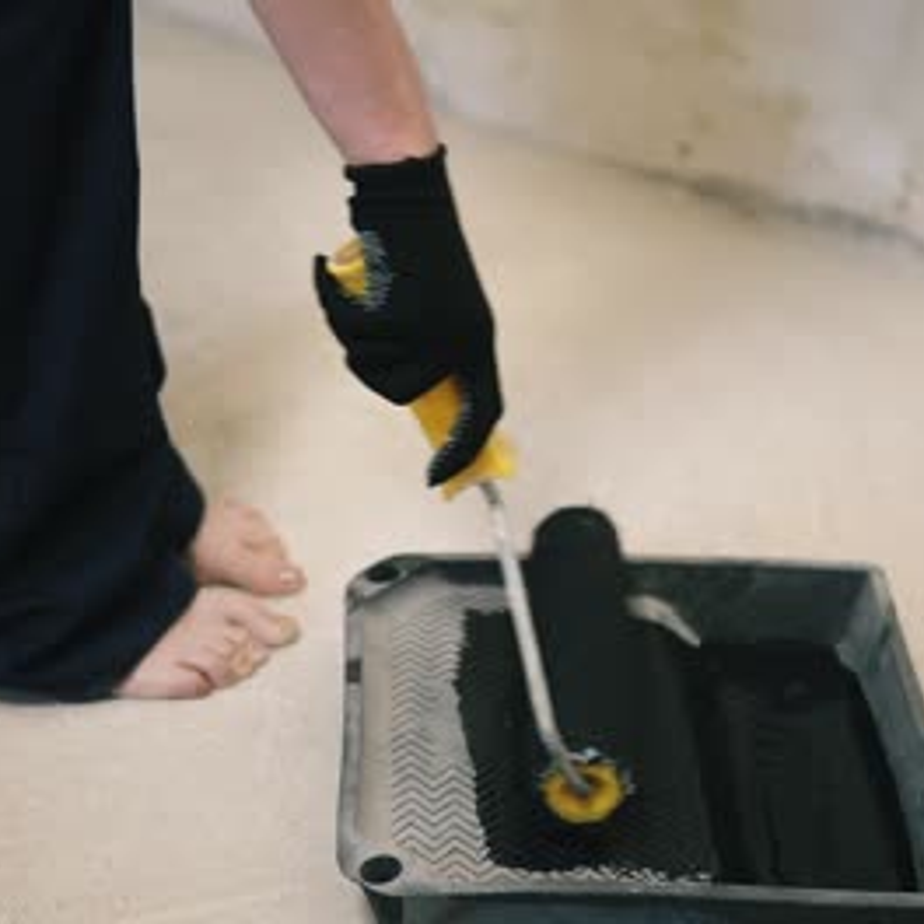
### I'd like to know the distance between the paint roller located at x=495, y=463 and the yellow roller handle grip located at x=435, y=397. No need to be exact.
5cm

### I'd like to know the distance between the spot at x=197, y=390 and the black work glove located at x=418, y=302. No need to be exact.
49cm

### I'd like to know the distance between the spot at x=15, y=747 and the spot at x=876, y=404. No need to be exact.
65cm

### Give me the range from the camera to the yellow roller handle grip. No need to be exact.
93cm

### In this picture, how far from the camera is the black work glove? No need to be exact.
88cm

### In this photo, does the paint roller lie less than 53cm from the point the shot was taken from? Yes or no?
no

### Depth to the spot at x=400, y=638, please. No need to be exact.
105cm

